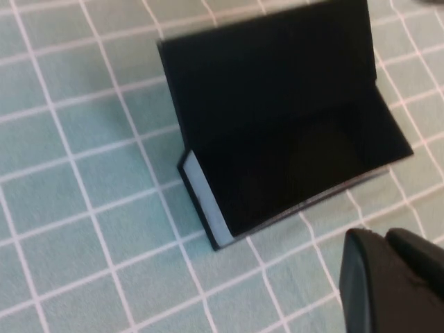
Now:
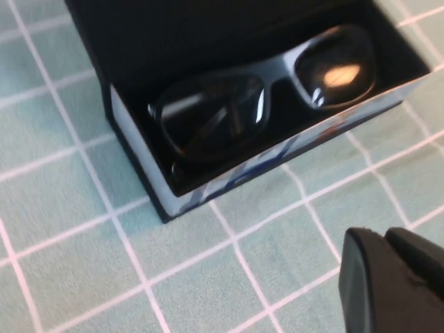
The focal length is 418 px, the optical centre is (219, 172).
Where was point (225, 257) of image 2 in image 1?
[256, 280]
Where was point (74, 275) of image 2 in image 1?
[153, 285]
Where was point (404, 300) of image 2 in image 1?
on the gripper
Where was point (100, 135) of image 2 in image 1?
[172, 180]
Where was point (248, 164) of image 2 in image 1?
[282, 218]
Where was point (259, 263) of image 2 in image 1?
[279, 286]
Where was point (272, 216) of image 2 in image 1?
[290, 252]
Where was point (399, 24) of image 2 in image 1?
[394, 105]
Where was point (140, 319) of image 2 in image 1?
[197, 319]
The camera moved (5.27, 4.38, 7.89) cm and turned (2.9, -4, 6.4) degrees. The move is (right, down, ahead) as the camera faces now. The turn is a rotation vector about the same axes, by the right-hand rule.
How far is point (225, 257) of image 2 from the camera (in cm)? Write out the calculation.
Match in image 1: (256, 280)
Lens distortion: small
Corrected for the turn = (256, 280) rotated by (-2.9, 4, -6.4) degrees = (300, 297)
Parallax in x = 300 − 225 = 75 px
Pixels from centre = 300 − 219 = 81 px
Depth = (focal length × move right − pixels from centre × move ahead) ÷ parallax = (418 × 5.27 − 81 × 7.89) ÷ 75 = (2202.86 − 639.09) ÷ 75 = 1563.77 ÷ 75 = 20.9 cm
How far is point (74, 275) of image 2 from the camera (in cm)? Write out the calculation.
Match in image 1: (153, 285)
Lens distortion: small
Corrected for the turn = (153, 285) rotated by (-2.9, 4, -6.4) degrees = (196, 312)
Parallax in x = 196 − 74 = 122 px
Pixels from centre = 196 − 219 = -23 px
Depth = (focal length × move right − pixels from centre × move ahead) ÷ parallax = (418 × 5.27 − (-23) × 7.89) ÷ 122 = (2202.86 − (-181.47)) ÷ 122 = 2384.33 ÷ 122 = 19.5 cm
